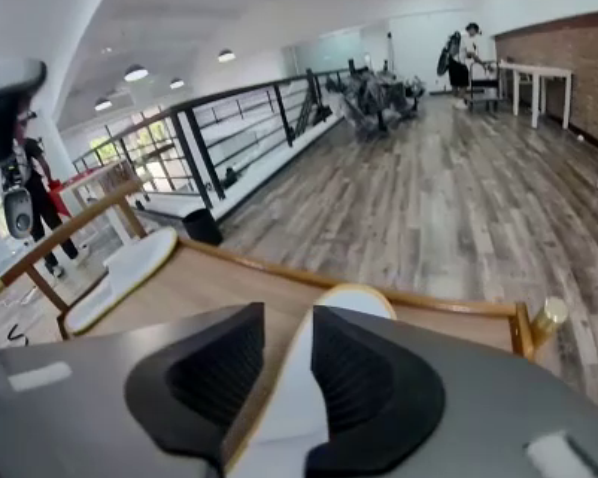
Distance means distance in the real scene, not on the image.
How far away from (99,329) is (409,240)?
4.345 ft

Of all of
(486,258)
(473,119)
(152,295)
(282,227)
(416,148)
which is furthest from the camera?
(473,119)

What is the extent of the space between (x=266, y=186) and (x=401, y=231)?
143.3 centimetres

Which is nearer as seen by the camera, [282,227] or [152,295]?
[152,295]

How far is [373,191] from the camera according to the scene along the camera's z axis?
1709mm

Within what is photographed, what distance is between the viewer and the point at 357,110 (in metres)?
2.435

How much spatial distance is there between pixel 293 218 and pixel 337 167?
3.028 feet

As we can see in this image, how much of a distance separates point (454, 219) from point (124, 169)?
2.438 metres

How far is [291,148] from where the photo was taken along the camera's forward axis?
9.337 ft

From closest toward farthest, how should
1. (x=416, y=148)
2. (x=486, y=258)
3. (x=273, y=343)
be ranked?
1. (x=273, y=343)
2. (x=486, y=258)
3. (x=416, y=148)

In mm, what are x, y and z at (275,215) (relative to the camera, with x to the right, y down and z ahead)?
(-188, -185, 1758)

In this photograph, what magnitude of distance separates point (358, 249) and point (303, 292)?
1.036m

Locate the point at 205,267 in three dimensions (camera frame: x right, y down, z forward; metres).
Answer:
(-0.153, 0.050, 0.357)

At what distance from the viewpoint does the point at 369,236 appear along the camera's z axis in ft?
4.359

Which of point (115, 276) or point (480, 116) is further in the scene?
point (480, 116)

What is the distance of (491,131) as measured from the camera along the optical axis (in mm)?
2065

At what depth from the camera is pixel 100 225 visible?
219.5 cm

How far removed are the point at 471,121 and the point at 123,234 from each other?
4.410 metres

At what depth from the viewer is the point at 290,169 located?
249.1 centimetres

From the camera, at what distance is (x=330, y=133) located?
338.1 cm

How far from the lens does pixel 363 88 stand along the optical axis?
376.8cm

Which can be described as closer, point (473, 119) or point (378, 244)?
point (378, 244)

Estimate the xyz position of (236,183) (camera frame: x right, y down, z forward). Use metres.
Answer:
(-0.646, -0.556, 2.202)
